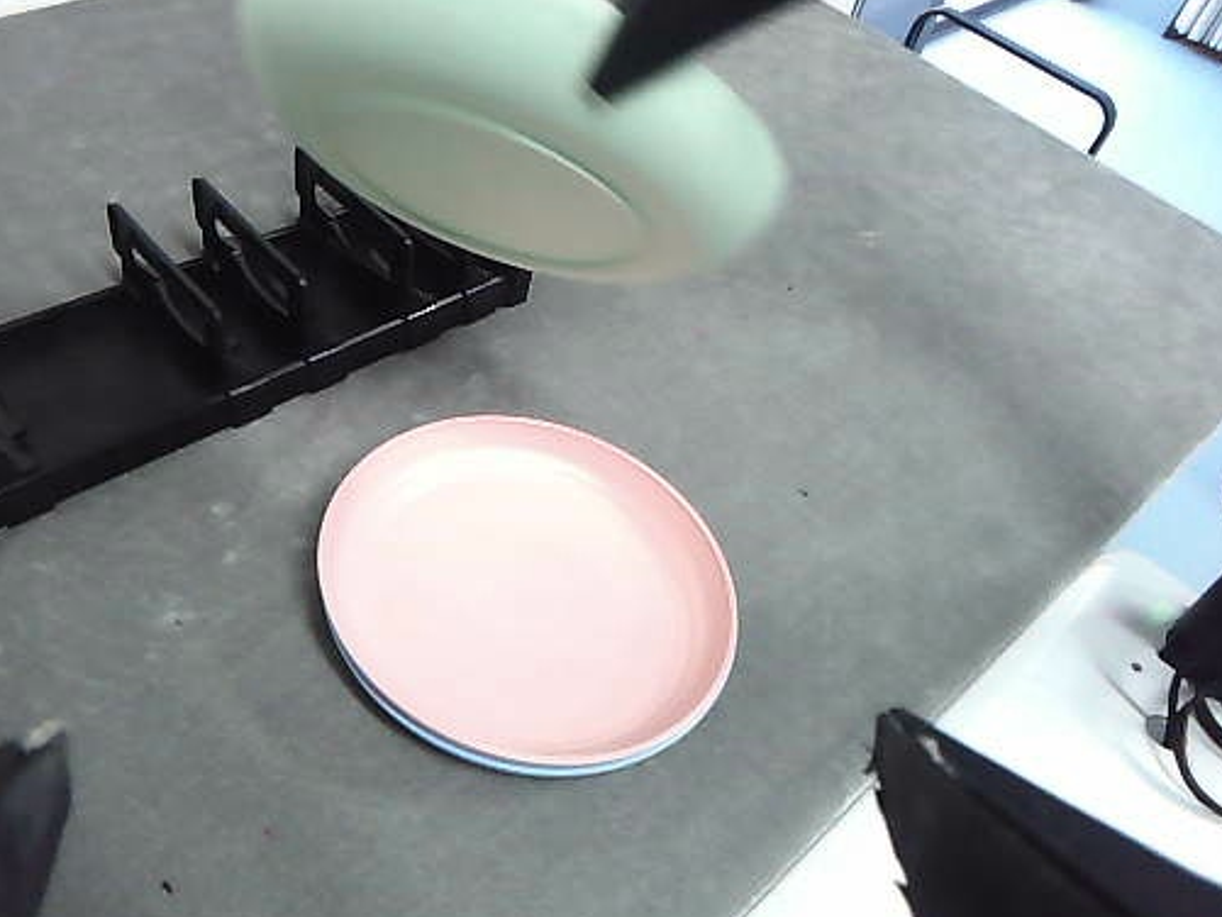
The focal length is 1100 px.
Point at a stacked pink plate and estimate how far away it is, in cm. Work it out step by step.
Pixel: (532, 591)
Endpoints: (320, 596), (735, 596)
Apparent span = 735 − 320 = 415 px
True span ≈ 19.9 cm
Distance = focal length × true span / apparent span = 1100 × 19.9 / 415 = 52.7 cm
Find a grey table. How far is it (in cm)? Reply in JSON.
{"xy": [942, 362], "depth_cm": 72.7}
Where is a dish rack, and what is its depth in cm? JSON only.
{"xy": [93, 371], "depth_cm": 60.1}
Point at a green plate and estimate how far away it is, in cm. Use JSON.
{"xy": [503, 128], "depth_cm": 36.3}
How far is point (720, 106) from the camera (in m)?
0.351
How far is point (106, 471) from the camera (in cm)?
55.7
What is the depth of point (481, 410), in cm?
63.6
